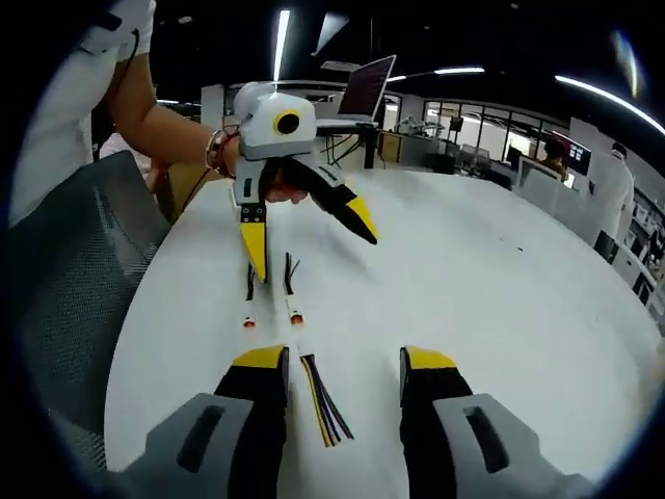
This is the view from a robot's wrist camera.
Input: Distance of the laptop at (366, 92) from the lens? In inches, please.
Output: It's roughly 22.5 inches from the lens.
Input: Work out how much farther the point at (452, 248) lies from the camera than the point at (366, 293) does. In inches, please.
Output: About 3.1 inches further away.
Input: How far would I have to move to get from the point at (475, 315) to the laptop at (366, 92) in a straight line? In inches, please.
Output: 27.5 inches or so.
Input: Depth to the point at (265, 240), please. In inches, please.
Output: The camera is 7.3 inches from the point at (265, 240).
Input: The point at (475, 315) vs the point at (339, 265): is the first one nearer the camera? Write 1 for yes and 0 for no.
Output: 1
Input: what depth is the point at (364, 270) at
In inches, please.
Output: Depth: 9.3 inches.
